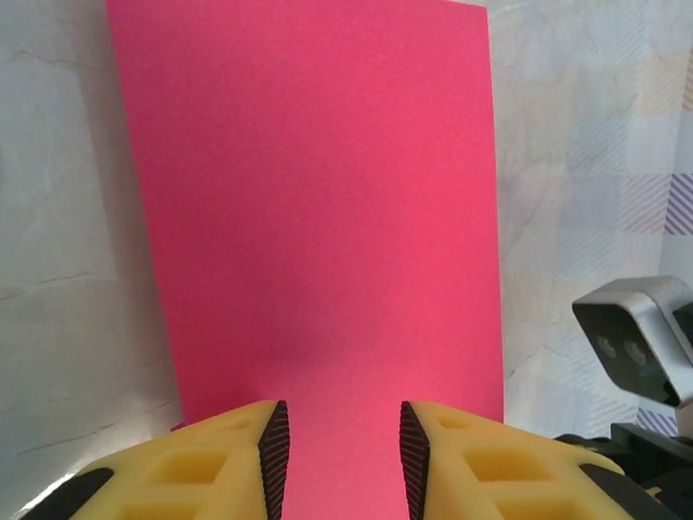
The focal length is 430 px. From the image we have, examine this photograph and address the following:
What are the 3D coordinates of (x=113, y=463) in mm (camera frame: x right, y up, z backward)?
(-35, -31, -64)

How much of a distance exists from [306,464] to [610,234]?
1.201ft

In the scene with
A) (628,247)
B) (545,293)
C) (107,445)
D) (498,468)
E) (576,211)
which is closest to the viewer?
(498,468)

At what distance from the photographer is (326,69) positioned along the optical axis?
0.356ft

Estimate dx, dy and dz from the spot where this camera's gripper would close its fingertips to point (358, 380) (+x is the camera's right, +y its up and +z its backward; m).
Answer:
(0.005, 0.000, -0.031)

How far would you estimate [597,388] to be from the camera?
0.401 metres

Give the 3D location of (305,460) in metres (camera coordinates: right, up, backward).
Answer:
(-0.010, -0.055, -0.118)

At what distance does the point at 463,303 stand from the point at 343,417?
5.4 cm

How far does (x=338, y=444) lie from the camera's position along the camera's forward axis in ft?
0.402

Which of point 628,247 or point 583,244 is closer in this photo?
point 583,244

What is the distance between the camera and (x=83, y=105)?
0.275ft

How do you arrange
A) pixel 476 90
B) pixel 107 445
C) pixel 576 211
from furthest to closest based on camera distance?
pixel 576 211 → pixel 476 90 → pixel 107 445

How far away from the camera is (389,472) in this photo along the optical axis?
13.1 centimetres

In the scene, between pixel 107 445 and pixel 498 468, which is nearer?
pixel 498 468

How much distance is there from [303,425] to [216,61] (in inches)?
3.72

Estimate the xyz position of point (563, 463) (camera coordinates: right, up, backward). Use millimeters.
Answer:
(33, -30, -62)

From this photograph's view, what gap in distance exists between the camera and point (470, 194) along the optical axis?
13.7 centimetres

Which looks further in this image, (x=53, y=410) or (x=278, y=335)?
(x=278, y=335)

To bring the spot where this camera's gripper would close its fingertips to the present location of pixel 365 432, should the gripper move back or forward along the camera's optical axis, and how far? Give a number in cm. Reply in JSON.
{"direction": "forward", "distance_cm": 3.4}

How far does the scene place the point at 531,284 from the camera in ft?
0.841

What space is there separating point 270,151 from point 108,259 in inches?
1.73

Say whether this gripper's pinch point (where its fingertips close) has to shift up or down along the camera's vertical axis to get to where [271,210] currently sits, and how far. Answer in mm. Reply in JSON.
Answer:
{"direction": "up", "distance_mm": 48}

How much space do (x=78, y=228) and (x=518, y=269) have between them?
21.9 cm

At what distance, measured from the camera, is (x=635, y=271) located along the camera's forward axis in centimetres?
46.7

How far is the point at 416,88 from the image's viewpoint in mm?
122

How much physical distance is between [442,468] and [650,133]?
519mm

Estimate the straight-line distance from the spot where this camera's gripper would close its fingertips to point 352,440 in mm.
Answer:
36
